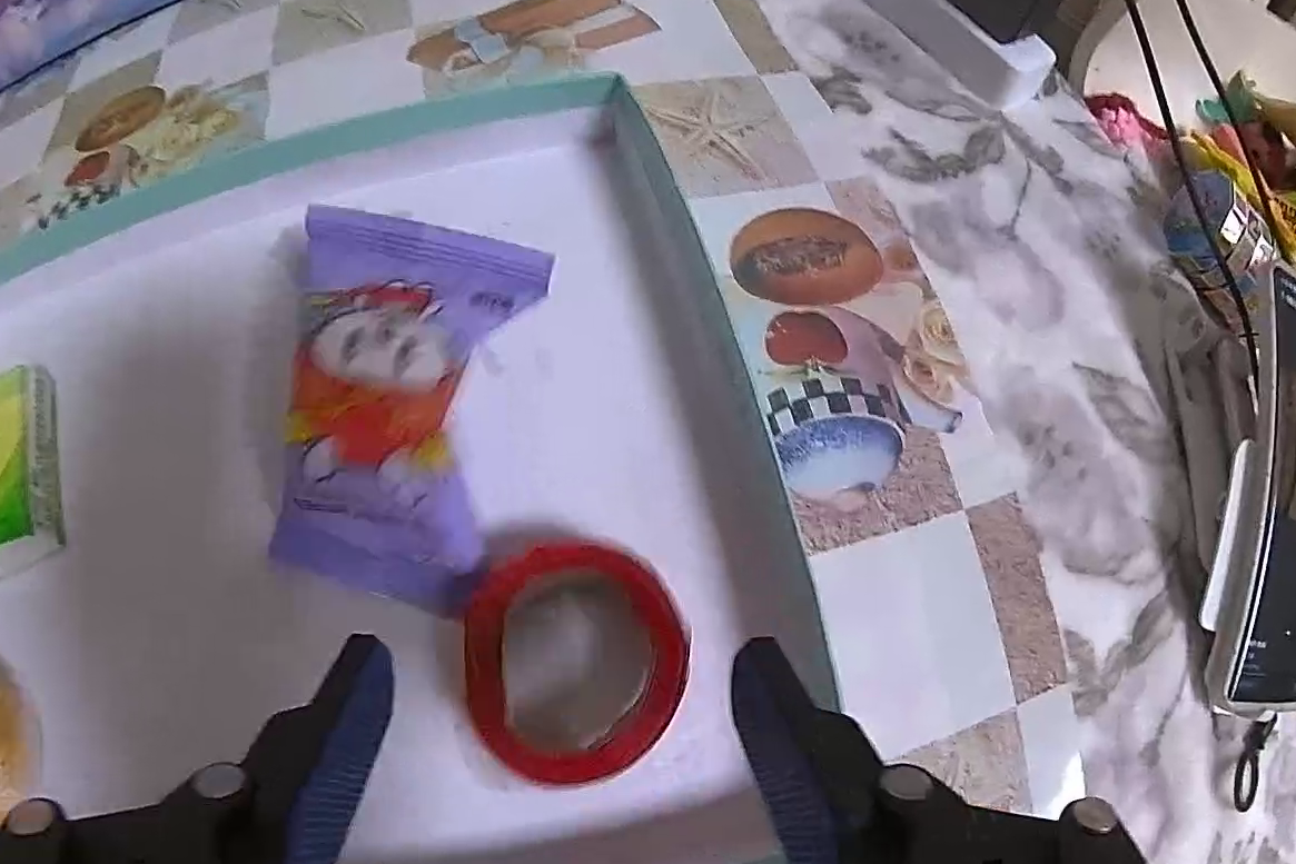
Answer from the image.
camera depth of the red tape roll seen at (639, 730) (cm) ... 16
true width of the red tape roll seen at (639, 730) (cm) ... 5
